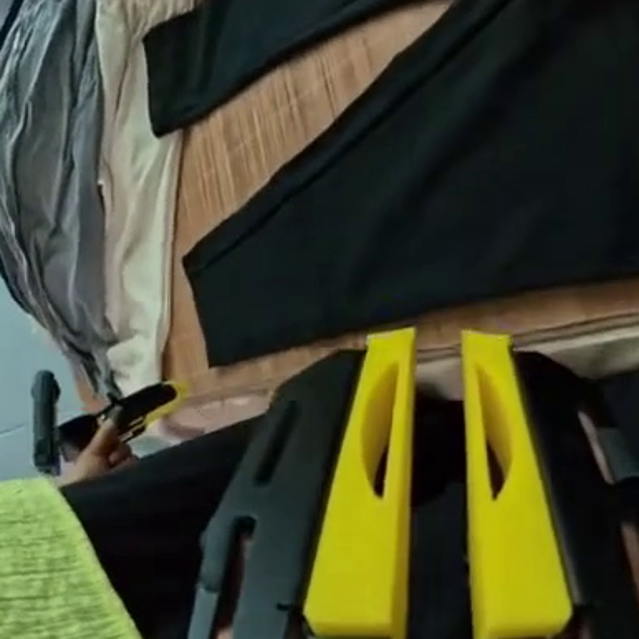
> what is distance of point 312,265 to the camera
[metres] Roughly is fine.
I'd say 0.52 m.
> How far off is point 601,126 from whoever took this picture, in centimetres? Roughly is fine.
I'd say 27 cm.
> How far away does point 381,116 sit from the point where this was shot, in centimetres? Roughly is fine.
42 cm from the camera.
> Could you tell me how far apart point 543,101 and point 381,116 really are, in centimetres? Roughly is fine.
Best guess: 16 cm.
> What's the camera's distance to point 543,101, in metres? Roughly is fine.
That's 0.30 m.
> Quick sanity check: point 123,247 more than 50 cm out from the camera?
Yes.
